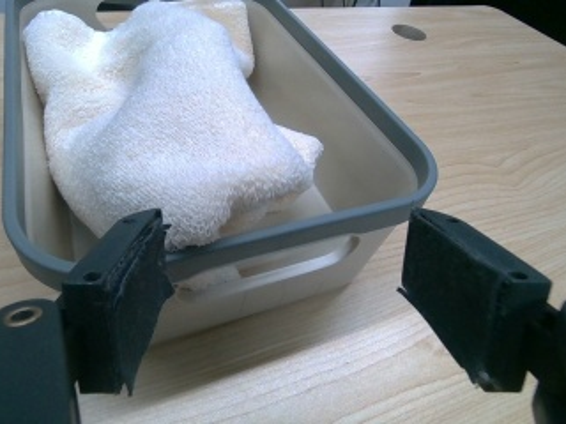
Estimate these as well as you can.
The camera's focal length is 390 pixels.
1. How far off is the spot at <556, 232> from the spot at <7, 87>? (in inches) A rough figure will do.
15 in
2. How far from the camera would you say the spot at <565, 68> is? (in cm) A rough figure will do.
56 cm
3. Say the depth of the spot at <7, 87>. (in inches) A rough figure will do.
7 in
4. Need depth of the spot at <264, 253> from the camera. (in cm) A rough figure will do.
15 cm
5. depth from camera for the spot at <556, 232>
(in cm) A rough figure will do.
32 cm
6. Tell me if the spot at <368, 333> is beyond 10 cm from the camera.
yes
